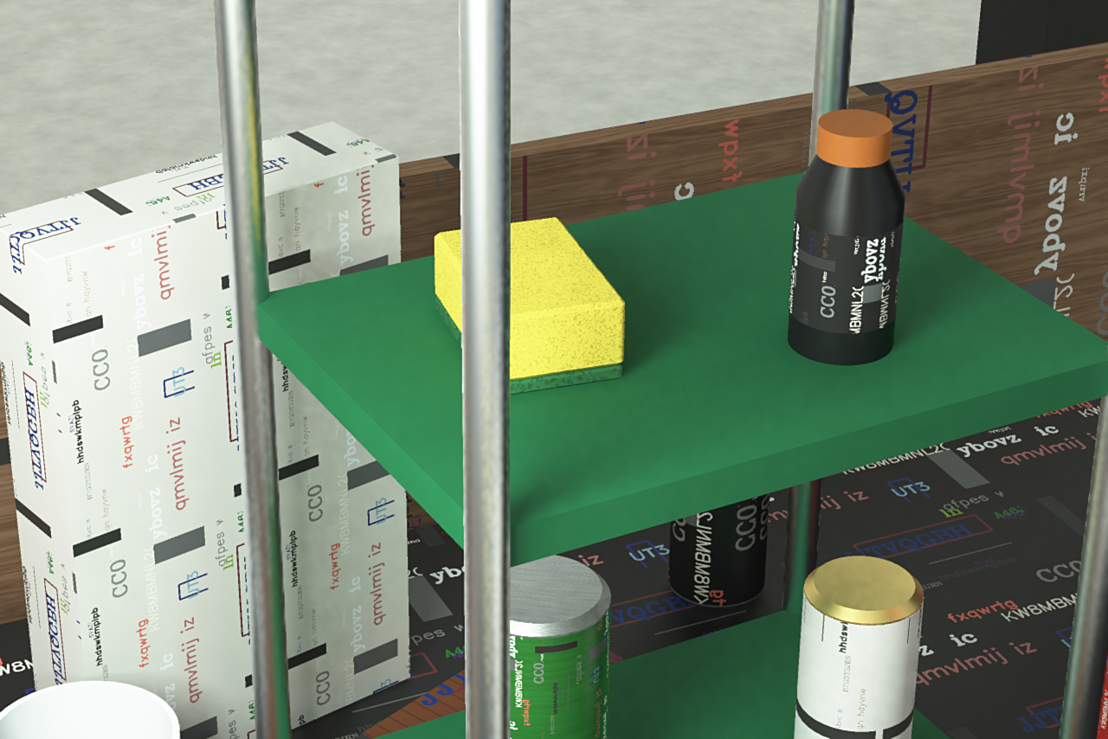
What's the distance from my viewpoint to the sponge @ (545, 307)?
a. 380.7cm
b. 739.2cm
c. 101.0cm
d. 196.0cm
c. 101.0cm

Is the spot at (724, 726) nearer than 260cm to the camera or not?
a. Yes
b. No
a. Yes

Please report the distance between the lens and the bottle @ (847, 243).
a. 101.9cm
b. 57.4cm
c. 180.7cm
a. 101.9cm

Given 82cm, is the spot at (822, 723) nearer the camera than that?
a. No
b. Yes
a. No

